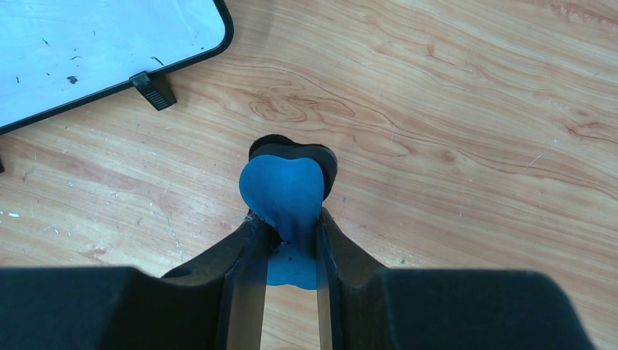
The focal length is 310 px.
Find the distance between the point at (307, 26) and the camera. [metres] 0.246 metres.
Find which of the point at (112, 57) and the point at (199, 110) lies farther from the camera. The point at (199, 110).
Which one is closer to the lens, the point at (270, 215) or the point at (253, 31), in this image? The point at (270, 215).
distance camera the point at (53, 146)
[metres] 0.255 metres.
